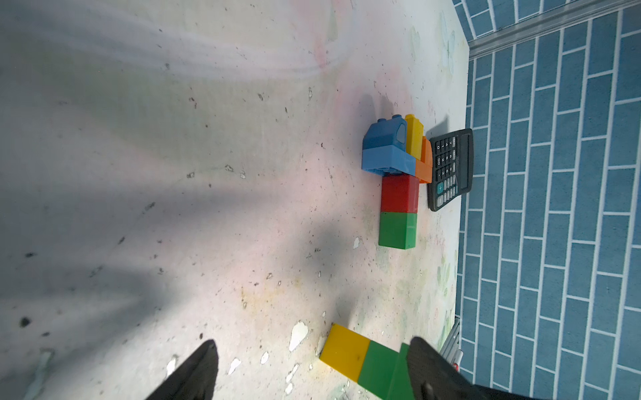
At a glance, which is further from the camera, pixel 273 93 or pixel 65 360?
pixel 273 93

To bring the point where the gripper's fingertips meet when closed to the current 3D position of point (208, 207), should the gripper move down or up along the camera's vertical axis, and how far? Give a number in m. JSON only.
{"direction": "up", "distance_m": 0.054}

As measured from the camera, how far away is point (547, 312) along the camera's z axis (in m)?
0.56

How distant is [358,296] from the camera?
0.780 ft

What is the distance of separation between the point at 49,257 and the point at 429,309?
51.3 cm

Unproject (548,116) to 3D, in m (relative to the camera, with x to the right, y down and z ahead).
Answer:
(0.563, -0.220, 0.536)

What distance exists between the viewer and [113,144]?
0.09 meters

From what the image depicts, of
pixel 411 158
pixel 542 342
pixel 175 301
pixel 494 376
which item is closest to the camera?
pixel 175 301

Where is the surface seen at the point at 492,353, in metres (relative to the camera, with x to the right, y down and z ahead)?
(0.514, 0.369, 0.636)

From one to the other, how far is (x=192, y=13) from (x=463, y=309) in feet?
2.79

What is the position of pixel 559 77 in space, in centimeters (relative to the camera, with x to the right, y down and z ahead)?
(57.2, -30.0, 52.2)

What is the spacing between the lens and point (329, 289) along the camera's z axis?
0.20m

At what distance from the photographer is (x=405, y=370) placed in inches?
6.21

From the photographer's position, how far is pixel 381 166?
21.4cm

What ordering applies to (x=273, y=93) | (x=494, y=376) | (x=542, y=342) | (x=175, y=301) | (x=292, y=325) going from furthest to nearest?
(x=494, y=376) > (x=542, y=342) > (x=292, y=325) > (x=273, y=93) > (x=175, y=301)

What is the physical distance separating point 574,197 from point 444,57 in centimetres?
43.6

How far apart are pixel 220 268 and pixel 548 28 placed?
2.759ft

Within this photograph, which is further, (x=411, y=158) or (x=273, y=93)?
(x=411, y=158)

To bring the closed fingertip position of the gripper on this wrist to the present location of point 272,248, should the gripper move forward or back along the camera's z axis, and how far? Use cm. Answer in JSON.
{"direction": "forward", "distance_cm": 5.7}

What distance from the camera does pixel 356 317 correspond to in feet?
0.78

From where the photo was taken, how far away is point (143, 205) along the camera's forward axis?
9.9cm

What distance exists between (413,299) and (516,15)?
65.4cm

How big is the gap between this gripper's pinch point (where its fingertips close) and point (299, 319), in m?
0.09

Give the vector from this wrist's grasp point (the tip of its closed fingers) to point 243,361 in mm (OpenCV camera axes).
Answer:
(-43, 36, 45)

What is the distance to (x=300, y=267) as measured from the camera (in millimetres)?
172

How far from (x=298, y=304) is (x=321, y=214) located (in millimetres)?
69

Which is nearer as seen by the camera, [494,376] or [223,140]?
[223,140]
